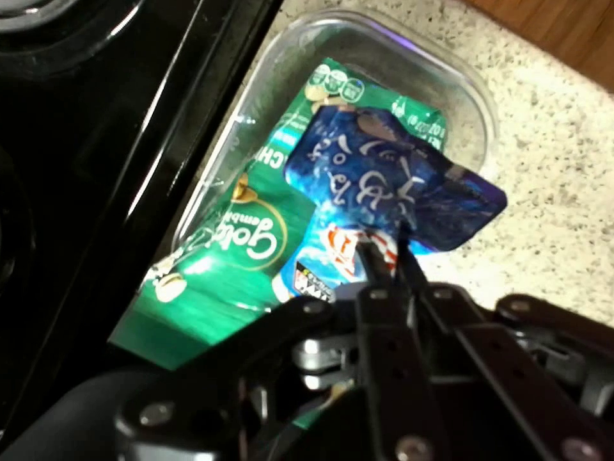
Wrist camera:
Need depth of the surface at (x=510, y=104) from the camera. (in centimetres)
29.6 centimetres

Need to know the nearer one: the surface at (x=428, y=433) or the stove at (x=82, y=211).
The surface at (x=428, y=433)

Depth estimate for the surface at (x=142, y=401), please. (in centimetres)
8.9 centimetres

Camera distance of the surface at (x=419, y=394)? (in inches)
3.3 inches

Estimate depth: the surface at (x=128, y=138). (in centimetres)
29.4 centimetres

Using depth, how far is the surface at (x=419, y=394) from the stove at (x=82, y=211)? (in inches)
11.4 inches

